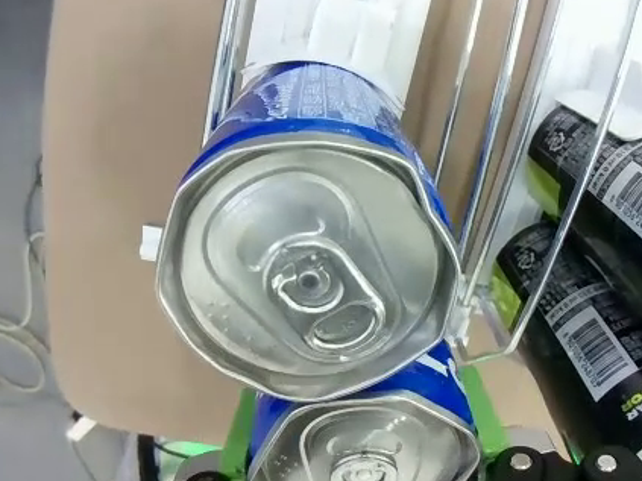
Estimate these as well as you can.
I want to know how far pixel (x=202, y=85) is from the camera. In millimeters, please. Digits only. 215
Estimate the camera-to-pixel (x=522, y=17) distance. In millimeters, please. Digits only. 202
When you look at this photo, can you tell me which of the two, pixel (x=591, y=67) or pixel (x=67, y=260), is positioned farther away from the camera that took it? pixel (x=67, y=260)
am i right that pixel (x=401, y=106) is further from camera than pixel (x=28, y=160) nope
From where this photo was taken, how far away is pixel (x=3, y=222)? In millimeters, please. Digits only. 1213
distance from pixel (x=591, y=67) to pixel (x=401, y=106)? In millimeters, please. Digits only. 86
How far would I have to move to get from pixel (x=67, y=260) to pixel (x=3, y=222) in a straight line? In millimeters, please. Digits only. 1173
